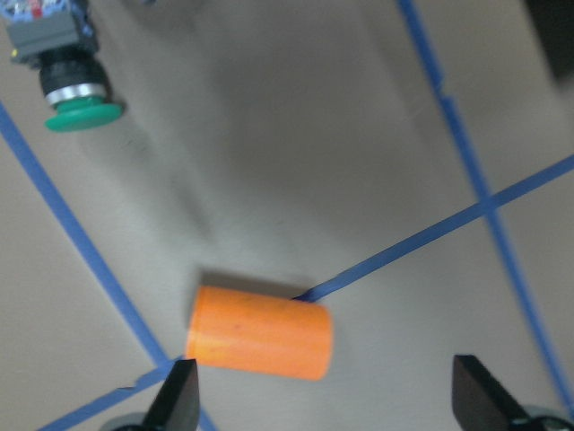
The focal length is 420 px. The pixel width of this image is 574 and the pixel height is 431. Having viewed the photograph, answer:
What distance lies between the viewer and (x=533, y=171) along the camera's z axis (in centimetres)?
27.9

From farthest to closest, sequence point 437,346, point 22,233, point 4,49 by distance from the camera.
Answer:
1. point 437,346
2. point 22,233
3. point 4,49

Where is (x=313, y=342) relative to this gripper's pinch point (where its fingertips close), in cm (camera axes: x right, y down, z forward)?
(0.1, 1.4, 7.6)

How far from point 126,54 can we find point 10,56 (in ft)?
0.204

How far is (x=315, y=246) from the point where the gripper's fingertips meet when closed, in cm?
11.9

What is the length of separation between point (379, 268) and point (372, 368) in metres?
0.074

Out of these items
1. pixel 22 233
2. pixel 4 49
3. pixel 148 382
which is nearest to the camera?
pixel 4 49

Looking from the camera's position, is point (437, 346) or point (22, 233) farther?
point (437, 346)

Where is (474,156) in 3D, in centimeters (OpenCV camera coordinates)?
(12.1, -4.0, 27.2)

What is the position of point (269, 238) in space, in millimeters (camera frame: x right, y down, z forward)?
(-13, 14, 268)

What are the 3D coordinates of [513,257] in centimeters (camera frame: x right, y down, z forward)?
(15.7, 2.8, 29.1)

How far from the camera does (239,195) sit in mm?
260

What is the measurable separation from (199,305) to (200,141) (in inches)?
3.81

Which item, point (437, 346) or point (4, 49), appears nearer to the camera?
point (4, 49)

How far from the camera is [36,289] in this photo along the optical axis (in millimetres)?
257

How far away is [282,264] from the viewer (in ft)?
0.893

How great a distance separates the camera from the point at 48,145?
24.1 cm

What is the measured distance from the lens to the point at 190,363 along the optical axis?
141 millimetres

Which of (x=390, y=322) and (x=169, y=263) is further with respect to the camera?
(x=390, y=322)

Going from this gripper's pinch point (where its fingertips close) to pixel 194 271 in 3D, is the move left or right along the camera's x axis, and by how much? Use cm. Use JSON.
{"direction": "left", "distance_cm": 7.3}

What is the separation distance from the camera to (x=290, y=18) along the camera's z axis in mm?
243

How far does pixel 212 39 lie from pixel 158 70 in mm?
36

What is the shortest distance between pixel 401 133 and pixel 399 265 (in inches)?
3.46

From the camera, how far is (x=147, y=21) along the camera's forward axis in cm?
23.4

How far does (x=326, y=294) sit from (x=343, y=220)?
0.052m

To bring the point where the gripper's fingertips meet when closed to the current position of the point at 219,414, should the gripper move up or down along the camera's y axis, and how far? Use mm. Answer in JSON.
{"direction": "down", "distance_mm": 79}

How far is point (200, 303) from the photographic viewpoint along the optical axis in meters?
0.234
